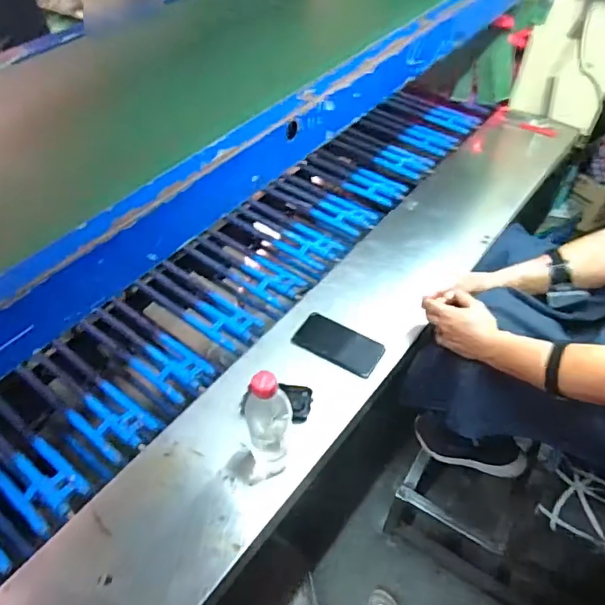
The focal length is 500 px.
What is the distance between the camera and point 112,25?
117.1 cm

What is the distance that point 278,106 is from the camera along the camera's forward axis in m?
0.68

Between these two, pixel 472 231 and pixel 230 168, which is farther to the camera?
pixel 472 231

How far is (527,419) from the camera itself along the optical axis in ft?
2.69

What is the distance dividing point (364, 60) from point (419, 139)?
2.343 feet

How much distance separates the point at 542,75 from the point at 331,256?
788 mm

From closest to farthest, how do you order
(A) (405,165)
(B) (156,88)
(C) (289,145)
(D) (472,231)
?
(C) (289,145) → (D) (472,231) → (B) (156,88) → (A) (405,165)

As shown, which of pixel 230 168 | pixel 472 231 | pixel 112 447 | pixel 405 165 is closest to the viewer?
pixel 230 168

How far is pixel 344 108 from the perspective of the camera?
74.8cm

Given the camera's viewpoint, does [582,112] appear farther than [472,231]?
Yes

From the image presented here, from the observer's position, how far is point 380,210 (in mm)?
1204

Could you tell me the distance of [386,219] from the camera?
1176 mm

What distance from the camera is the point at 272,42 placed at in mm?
1416

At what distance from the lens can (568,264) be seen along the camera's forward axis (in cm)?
86.8

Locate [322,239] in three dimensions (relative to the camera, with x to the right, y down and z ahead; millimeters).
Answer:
(46, -144, 1157)

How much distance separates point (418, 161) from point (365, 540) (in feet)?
3.38

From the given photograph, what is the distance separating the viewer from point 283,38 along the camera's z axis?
1.43 meters

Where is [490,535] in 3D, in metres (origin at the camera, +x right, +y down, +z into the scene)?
(0.445, 0.551, 1.174)

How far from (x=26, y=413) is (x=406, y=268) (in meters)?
0.83

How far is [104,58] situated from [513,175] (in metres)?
1.11

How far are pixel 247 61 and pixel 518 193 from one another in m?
0.86

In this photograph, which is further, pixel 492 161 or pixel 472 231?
pixel 492 161

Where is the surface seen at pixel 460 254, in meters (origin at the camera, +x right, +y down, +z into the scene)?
(0.340, -0.103, 1.078)
